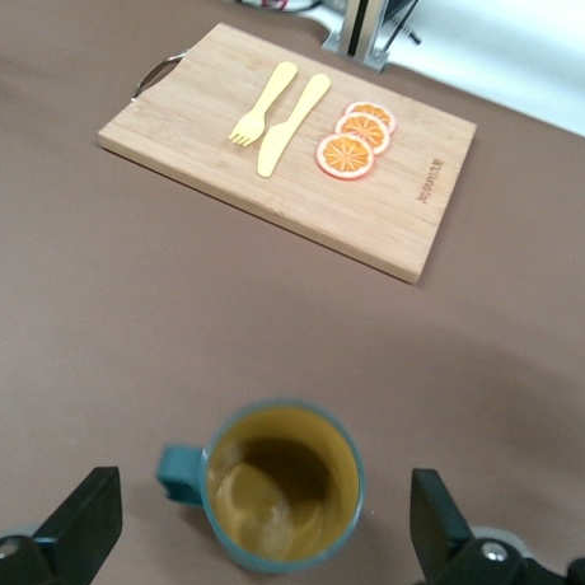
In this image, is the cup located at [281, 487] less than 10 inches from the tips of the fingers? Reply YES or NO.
YES
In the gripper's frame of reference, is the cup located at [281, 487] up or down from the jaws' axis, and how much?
down by 2.6 inches
